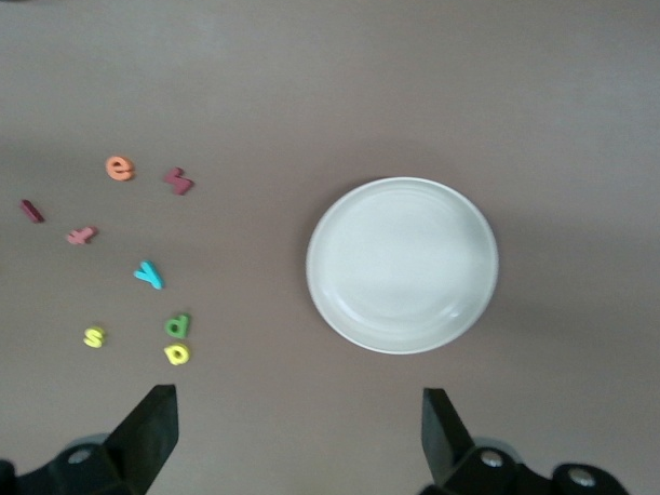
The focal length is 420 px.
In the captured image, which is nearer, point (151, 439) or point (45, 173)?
point (151, 439)

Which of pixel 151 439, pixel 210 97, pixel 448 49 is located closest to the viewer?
pixel 151 439

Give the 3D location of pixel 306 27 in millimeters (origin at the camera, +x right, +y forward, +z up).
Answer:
(-23, 406, 215)

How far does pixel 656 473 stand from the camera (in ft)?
1.698

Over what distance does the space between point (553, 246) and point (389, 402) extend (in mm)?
266

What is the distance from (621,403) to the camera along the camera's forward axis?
49.4 centimetres

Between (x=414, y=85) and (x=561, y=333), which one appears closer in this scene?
(x=414, y=85)

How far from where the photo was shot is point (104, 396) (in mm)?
553

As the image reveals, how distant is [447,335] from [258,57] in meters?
0.357

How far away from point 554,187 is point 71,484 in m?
0.460

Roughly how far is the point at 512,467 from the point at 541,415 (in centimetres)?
48.4

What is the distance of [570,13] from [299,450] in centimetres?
58.0

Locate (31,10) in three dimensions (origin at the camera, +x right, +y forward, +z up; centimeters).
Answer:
(-30.3, 42.1, 24.1)

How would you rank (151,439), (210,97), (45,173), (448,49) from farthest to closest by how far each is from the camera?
(45,173) → (210,97) → (448,49) → (151,439)

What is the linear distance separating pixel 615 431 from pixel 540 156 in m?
0.354

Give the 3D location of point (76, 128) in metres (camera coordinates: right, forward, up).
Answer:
(-0.277, 0.452, 0.130)

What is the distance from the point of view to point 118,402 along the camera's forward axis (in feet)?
1.820

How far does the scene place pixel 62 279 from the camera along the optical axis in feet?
1.663

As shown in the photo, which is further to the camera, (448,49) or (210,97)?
(210,97)

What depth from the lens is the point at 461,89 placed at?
1.350 feet

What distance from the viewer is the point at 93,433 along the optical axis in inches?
22.58

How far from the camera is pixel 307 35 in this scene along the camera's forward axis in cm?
40.8

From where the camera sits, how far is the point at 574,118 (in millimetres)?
411
